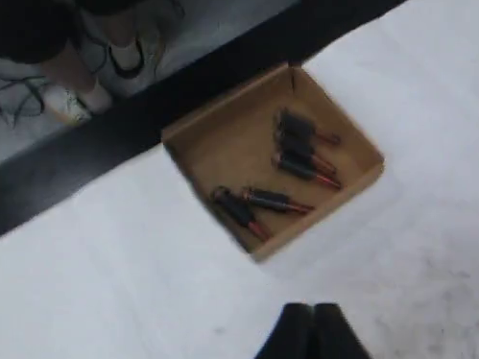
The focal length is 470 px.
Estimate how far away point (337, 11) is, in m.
0.548
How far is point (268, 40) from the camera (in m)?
0.537
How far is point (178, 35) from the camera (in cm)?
145.5
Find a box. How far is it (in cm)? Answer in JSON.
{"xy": [226, 150], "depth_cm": 48.8}
